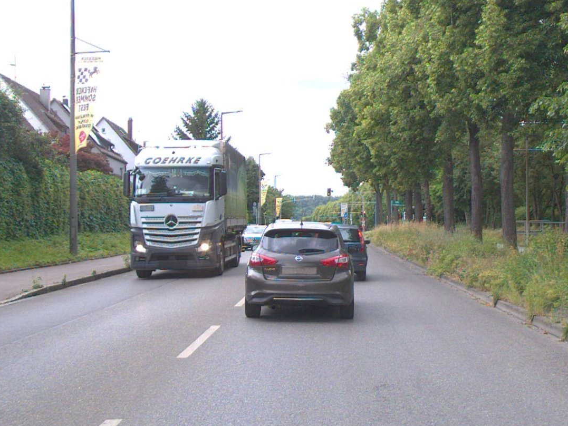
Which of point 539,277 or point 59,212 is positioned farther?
point 59,212

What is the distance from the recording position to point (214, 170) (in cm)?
2556

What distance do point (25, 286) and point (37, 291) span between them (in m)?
0.94

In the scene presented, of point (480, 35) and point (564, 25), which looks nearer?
point (564, 25)

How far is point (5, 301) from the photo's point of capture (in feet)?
60.5

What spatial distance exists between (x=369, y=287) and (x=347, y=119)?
31832mm

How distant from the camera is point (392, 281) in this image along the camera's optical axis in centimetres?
2289

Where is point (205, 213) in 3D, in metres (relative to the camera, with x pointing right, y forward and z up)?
(-2.27, 25.06, -0.03)

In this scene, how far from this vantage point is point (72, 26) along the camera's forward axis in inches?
1291

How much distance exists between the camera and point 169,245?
82.3ft

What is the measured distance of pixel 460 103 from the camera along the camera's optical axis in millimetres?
22840

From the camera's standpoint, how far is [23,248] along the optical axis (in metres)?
29.4

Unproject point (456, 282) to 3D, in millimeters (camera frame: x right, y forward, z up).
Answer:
(4519, 22057, -1744)

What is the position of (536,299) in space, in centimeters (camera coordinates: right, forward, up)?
(415, 1373, -135)

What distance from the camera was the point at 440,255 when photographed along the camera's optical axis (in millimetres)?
26825

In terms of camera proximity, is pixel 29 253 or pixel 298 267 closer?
pixel 298 267

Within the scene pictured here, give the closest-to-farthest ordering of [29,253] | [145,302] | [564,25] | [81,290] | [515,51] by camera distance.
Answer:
[564,25] → [145,302] → [515,51] → [81,290] → [29,253]

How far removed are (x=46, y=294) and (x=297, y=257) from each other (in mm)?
9139

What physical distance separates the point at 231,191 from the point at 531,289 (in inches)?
600

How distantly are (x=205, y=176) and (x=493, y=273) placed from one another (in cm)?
1018

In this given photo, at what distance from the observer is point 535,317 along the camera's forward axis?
1348 cm

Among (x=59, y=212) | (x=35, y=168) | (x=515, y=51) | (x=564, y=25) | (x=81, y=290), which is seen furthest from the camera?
(x=59, y=212)

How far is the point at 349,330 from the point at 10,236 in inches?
844
